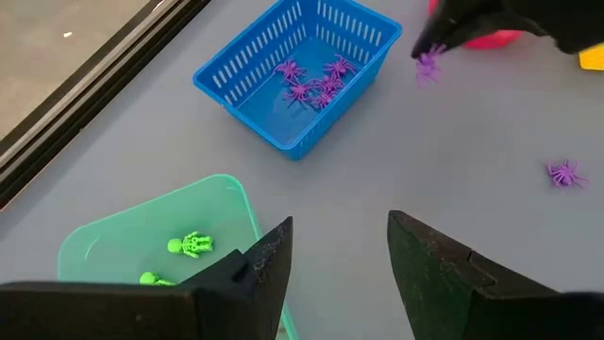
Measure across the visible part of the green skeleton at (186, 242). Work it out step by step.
True size ~ 3.4 cm
Endpoints: (171, 239), (212, 248)
Size in pixels = sqrt((212 - 171)**2 + (248 - 239)**2) = 42 px
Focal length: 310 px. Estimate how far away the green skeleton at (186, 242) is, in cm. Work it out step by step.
Depth = focal length * true size / size in pixels = 310 * 3.4 / 42 = 25.1 cm
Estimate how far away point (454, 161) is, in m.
0.267
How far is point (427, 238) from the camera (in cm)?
8.1
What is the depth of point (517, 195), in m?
0.251
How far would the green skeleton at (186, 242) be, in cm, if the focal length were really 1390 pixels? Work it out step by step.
Depth = focal length * true size / size in pixels = 1390 * 3.4 / 42 = 112.5 cm
